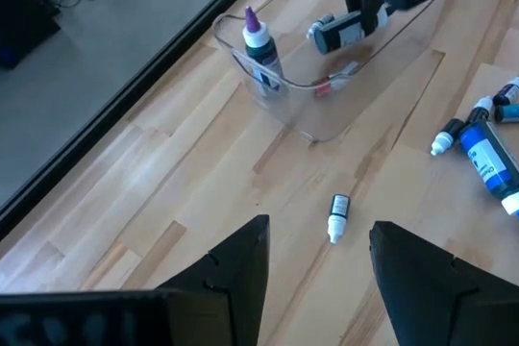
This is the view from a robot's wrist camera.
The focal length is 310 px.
Q: gap between jaw tips and the lone white-capped bottle at (339,216) (cm)? Just the number.
A: 20.3
